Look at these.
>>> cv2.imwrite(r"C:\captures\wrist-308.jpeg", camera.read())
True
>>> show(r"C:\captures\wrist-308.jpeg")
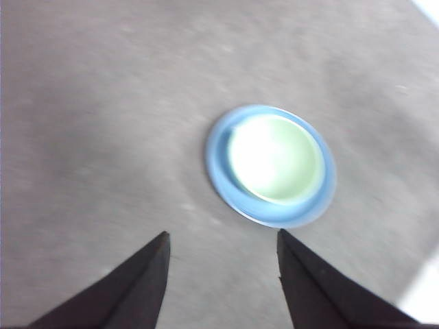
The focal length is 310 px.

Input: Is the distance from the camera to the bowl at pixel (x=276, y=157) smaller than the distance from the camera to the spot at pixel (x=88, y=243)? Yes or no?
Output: No
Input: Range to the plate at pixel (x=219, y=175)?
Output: 0.453 m from the camera.
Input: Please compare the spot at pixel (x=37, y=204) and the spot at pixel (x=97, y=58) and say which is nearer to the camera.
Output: the spot at pixel (x=37, y=204)
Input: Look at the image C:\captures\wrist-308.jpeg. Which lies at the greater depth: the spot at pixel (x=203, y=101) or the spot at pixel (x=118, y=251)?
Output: It's the spot at pixel (x=203, y=101).
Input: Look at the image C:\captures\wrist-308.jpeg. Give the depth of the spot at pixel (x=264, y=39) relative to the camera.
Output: 0.603 m or so.
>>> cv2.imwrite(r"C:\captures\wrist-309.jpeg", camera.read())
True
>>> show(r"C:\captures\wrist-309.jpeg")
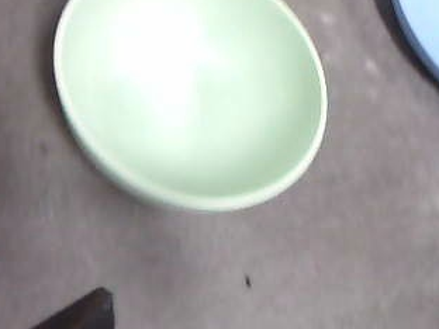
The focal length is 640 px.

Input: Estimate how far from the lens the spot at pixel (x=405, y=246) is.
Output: 0.385 m, roughly.
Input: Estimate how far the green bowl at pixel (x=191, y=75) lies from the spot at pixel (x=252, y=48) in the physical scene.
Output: Somewhere around 0.038 m.
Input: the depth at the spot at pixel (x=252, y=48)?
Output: I'd say 0.361 m.
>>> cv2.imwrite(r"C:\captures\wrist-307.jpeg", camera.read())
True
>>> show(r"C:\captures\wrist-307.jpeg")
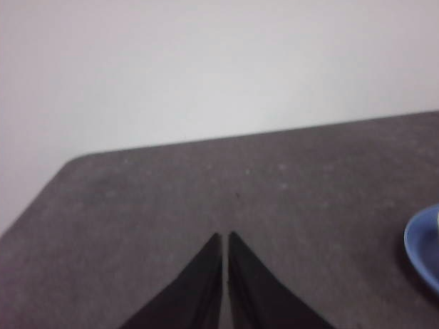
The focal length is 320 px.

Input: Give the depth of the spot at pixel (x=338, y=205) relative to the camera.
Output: 0.455 m, roughly.
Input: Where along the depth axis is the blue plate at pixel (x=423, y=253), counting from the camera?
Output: The blue plate at pixel (x=423, y=253) sits about 0.348 m away.
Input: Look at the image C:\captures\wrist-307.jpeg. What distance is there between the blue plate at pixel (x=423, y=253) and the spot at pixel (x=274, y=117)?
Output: approx 0.450 m
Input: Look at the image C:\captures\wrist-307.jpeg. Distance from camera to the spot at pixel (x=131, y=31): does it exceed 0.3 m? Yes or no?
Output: Yes
